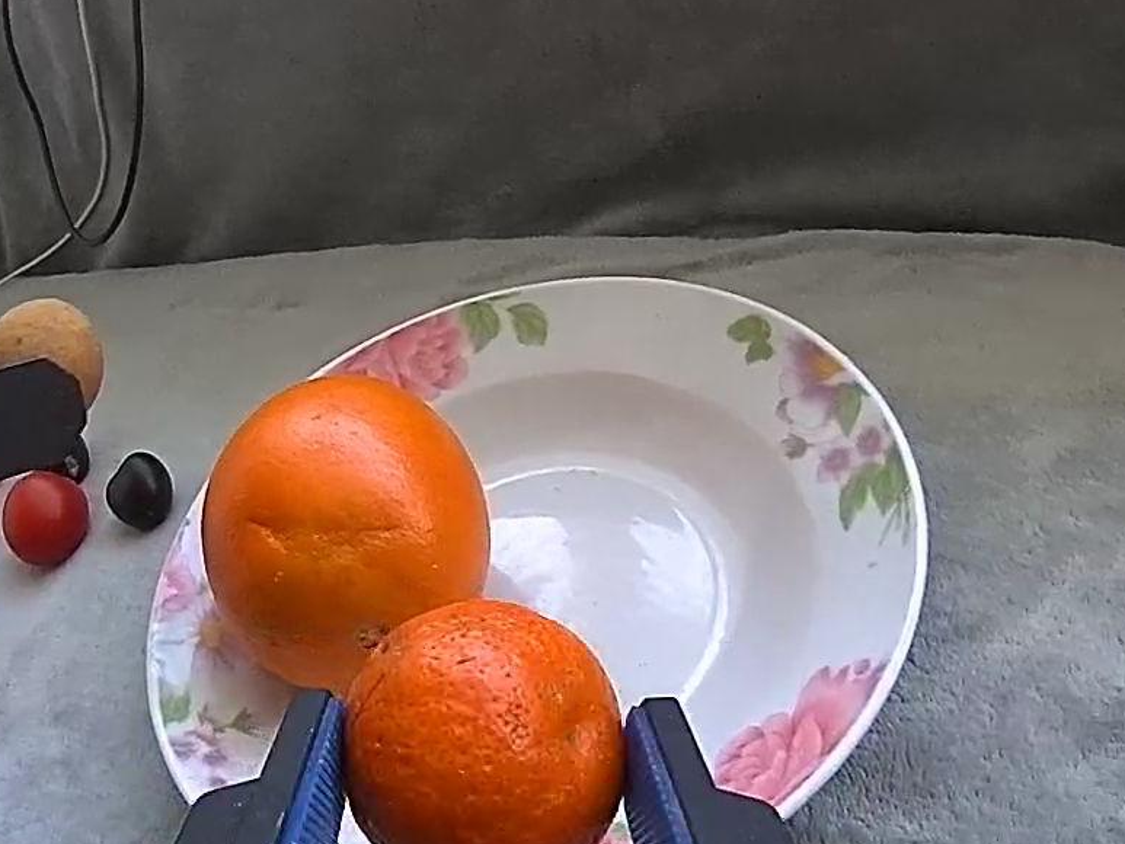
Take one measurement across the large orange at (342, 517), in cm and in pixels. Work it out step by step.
True size: about 6.0 cm
Endpoints: (220, 606), (455, 437)
Apparent size = sqrt((455 - 220)^2 + (606 - 437)^2) = 289 px
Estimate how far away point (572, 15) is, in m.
0.277
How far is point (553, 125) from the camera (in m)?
0.315
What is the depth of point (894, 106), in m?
0.257
